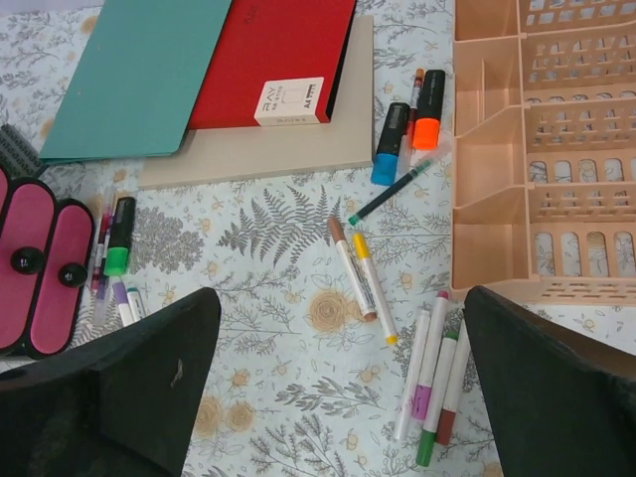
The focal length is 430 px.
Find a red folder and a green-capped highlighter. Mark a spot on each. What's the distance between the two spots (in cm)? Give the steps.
Red folder: at (282, 40), depth ≈ 57.6 cm
Green-capped highlighter: at (124, 211), depth ≈ 55.2 cm
Difference in the image plane ≈ 30.7 cm
Depth difference = 57.6 - 55.2 = 2.4 cm
Total distance = sqrt(difference in the image plane^2 + depth difference^2) = sqrt(30.7^2 + 2.4^2) = 30.8 cm
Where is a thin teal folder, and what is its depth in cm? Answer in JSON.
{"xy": [133, 88], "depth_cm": 60.4}
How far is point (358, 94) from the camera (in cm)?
52.4
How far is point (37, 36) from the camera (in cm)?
74.0
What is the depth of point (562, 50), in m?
0.425
